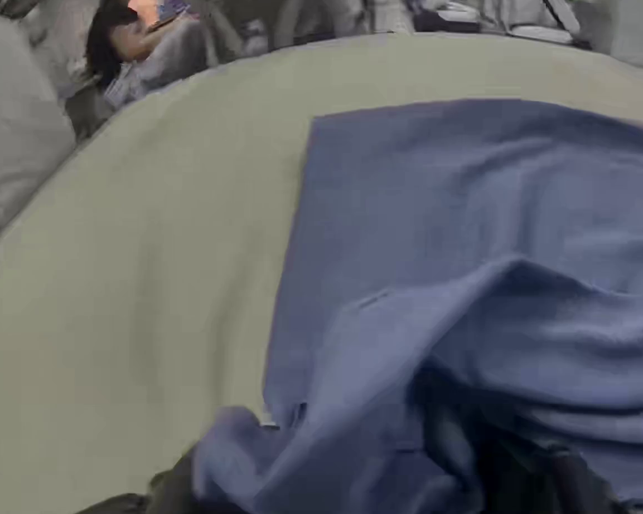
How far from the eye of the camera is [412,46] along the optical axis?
1.654 feet

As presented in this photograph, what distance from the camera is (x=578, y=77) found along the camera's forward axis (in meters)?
0.347

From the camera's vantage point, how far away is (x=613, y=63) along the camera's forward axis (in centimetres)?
46.6

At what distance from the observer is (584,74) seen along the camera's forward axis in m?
0.366

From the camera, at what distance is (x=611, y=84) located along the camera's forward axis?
13.19 inches

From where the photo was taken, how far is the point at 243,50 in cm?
77.8

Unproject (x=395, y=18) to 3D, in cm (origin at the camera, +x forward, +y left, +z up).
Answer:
(320.8, -75.4, 302.2)

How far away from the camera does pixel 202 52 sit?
789 mm

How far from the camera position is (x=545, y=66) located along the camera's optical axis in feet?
1.268

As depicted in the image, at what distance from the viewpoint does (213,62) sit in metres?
0.814
